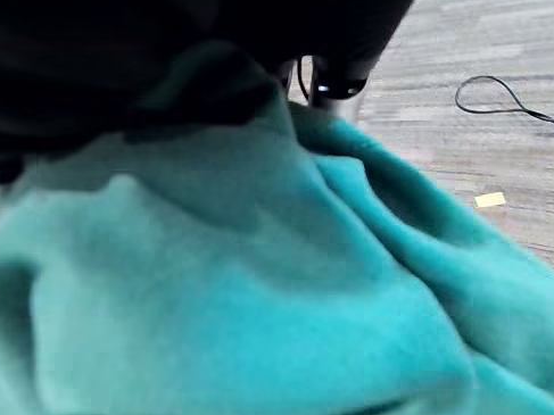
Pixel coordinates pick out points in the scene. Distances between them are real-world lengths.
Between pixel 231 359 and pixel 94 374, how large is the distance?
0.025 meters

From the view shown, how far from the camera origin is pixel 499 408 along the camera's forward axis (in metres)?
0.066

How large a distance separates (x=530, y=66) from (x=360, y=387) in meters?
1.176

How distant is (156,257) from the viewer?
6.3cm

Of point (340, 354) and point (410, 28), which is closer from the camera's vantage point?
point (340, 354)

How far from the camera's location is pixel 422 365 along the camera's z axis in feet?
0.199

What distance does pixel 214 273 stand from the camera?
64 millimetres

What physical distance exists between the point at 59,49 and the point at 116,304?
40mm

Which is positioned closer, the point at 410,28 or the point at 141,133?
the point at 141,133

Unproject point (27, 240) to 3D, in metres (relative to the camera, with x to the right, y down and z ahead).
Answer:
(-0.046, 0.006, 0.062)

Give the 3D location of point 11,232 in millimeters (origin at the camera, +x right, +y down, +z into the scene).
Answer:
(-49, 5, 62)

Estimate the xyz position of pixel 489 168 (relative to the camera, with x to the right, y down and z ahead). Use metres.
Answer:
(0.491, -0.086, 0.892)

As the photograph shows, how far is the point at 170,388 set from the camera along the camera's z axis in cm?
5.7

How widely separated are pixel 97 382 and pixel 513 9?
137.4 centimetres

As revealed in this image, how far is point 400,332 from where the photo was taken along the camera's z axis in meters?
0.063

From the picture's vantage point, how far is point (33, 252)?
0.204 feet

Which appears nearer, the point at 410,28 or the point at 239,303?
the point at 239,303

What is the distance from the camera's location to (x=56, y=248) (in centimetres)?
6.1

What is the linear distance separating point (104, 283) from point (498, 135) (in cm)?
104.6

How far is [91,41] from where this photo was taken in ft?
0.172
